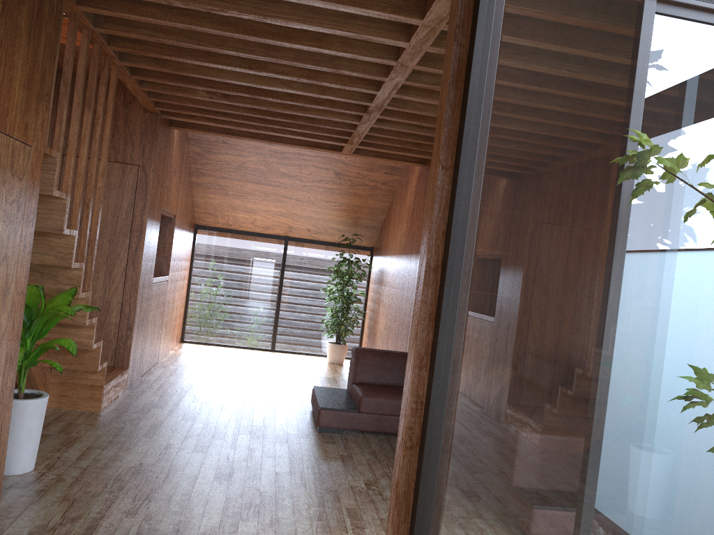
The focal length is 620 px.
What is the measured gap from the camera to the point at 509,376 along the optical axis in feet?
4.79

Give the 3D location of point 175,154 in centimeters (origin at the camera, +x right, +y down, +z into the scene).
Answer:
(-186, -113, 601)

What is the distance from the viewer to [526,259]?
145 centimetres

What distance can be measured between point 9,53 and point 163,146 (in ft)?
10.2

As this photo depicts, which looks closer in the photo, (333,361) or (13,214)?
(13,214)

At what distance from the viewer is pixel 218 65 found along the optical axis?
3.59m

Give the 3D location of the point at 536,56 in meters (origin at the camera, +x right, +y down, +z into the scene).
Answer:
(0.42, -0.54, 1.54)

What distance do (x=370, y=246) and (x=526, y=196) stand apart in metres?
6.93

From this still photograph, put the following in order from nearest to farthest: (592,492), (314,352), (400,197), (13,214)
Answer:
(592,492) < (13,214) < (400,197) < (314,352)

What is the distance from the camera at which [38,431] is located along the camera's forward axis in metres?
3.11

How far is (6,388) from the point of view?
2.67m

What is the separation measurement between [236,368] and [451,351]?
5084 mm

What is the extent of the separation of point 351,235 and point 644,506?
7.36 m

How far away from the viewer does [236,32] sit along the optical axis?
3049 mm

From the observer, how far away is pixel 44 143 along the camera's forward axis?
2751mm

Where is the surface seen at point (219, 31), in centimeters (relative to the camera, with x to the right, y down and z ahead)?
(-73, -118, 305)

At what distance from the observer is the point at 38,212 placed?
3.12m

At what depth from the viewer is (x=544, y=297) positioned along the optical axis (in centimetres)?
132

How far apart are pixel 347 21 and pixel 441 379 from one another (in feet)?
5.76

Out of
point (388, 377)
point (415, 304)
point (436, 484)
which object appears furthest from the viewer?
point (388, 377)

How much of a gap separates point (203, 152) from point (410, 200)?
2.39m

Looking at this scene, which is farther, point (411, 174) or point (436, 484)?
point (411, 174)

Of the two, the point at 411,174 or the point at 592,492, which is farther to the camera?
the point at 411,174
